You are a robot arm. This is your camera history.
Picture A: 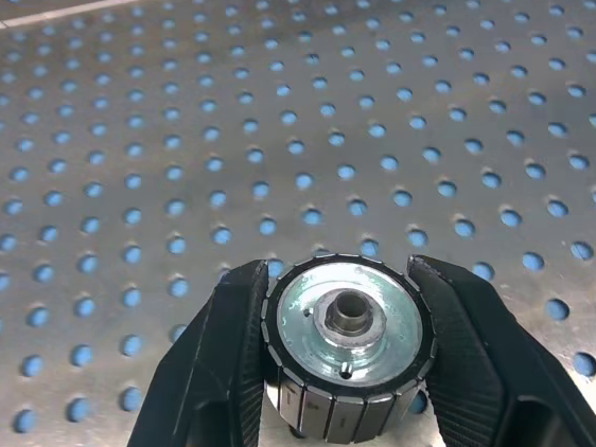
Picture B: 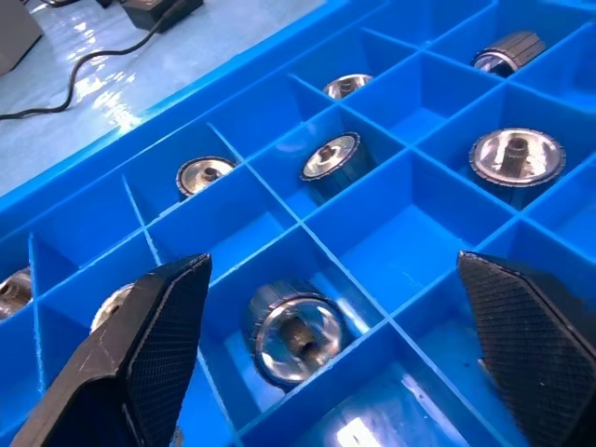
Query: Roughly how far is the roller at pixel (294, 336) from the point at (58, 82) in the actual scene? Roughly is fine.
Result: approx. 17 inches
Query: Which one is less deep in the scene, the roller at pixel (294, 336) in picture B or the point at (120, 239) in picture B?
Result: the roller at pixel (294, 336) in picture B
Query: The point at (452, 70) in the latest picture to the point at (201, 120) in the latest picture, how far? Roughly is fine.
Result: approx. 5 inches
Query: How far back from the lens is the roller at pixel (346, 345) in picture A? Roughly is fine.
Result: approx. 3 inches
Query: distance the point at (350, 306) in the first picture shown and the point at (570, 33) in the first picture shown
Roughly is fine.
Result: approx. 8 inches
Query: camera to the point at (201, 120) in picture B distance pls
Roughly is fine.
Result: approx. 8 inches
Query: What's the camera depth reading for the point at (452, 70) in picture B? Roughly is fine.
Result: approx. 7 inches
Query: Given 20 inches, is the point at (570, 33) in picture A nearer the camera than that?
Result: yep
